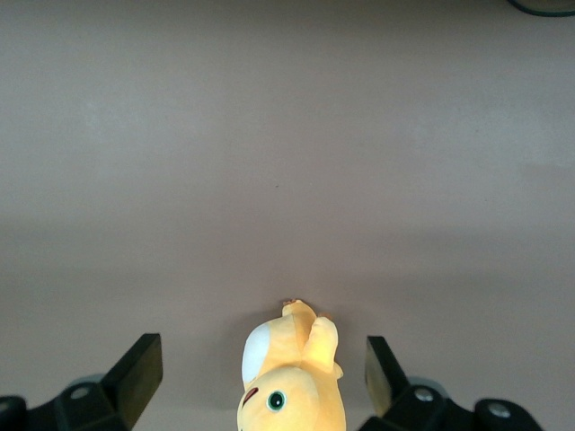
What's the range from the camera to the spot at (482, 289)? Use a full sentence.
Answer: The camera is separated from the spot at (482, 289) by 0.534 m.
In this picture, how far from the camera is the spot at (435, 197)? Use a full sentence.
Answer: As far as I can tell, the spot at (435, 197) is 0.516 m from the camera.
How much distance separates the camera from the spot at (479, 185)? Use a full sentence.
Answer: The estimated depth of the spot at (479, 185) from the camera is 0.514 m.
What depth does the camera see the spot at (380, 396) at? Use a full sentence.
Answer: The estimated depth of the spot at (380, 396) from the camera is 0.119 m.
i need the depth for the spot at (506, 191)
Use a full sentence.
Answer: The estimated depth of the spot at (506, 191) from the camera is 0.516 m.
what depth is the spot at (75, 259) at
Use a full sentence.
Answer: Relative to the camera, the spot at (75, 259) sits at a depth of 0.538 m.
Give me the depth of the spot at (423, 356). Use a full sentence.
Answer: In camera coordinates, the spot at (423, 356) has a depth of 0.547 m.
